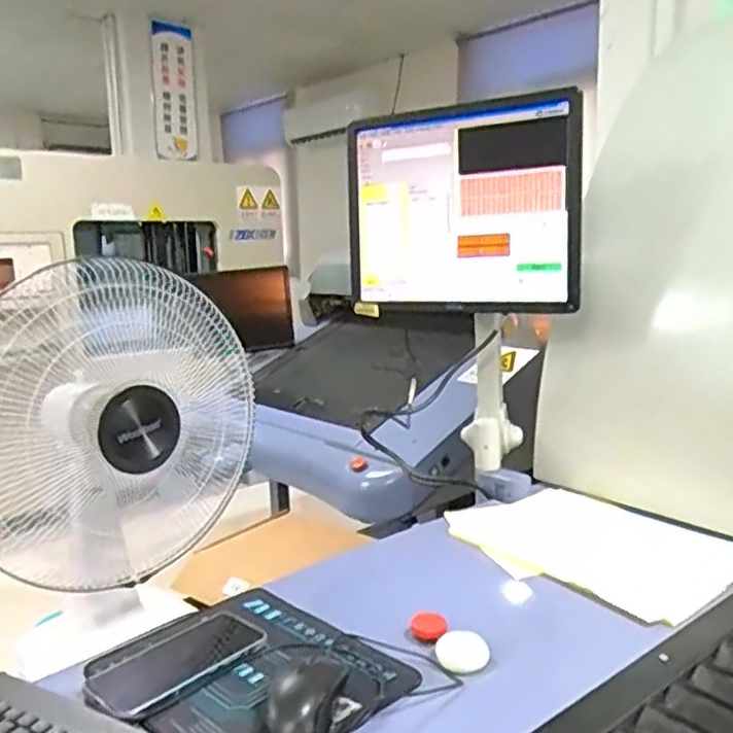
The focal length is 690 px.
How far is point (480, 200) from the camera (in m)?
1.038
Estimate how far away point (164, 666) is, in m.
0.651
